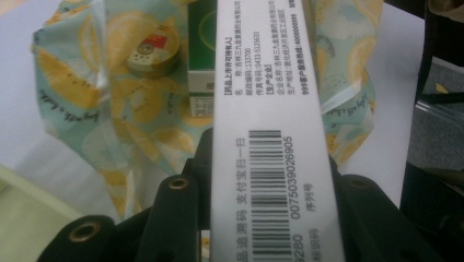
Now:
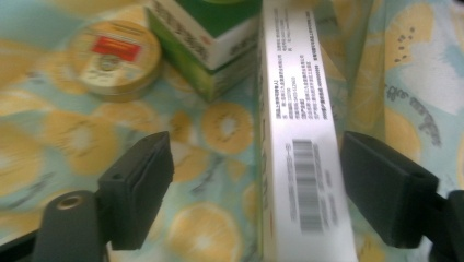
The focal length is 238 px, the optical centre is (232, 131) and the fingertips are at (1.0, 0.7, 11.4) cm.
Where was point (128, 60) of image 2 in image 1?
[159, 47]
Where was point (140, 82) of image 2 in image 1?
[168, 61]
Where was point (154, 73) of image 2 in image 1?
[177, 56]
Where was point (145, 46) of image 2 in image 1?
[169, 37]
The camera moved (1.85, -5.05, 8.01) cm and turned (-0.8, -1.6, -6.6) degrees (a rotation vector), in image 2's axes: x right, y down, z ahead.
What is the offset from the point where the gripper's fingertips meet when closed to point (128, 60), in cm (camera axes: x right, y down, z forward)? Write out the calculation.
Same point in image 1: (159, 47)
Lens distortion: small
Without the rotation = (159, 47) rotated by (0.8, 1.6, 6.6) degrees = (176, 36)
Disparity in x = 176 - 128 = 48 px
Pixels from centre = 176 - 232 = -56 px
Depth = (focal length * move right - pixels from centre * move ahead) / disparity = (238 * 1.85 - (-56) * 8.01) / 48 = (440.3 - (-448.56)) / 48 = 888.86 / 48 = 18.5 cm
Right of the camera = (x - centre x) * depth / focal length = (128 - 232) * 18.5 / 238 = -8.1 cm
Down from the camera = (y - centre y) * depth / focal length = (60 - 131) * 18.5 / 238 = -5.5 cm
Offset = (right, down, depth) - fingertips = (-8.1, -5.5, 18.5) - (1.0, 0.7, 11.4) = (-9.1, -6.2, 7.1) cm
Would closing now pinch that exact spot? no
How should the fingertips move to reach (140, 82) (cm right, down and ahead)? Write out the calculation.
Same point in image 1: (168, 61)
Lens distortion: small
Without the rotation = (168, 61) rotated by (0.8, 1.6, 6.6) degrees = (183, 51)
Disparity in x = 183 - 140 = 43 px
Pixels from centre = 183 - 232 = -49 px
Depth = (focal length * move right - pixels from centre * move ahead) / disparity = (238 * 1.85 - (-49) * 8.01) / 43 = (440.3 - (-392.49)) / 43 = 832.79 / 43 = 19.4 cm
Right of the camera = (x - centre x) * depth / focal length = (140 - 232) * 19.4 / 238 = -7.5 cm
Down from the camera = (y - centre y) * depth / focal length = (82 - 131) * 19.4 / 238 = -4.0 cm
Offset = (right, down, depth) - fingertips = (-7.5, -4.0, 19.4) - (1.0, 0.7, 11.4) = (-8.5, -4.7, 8.0) cm
Would closing now pinch that exact spot? no
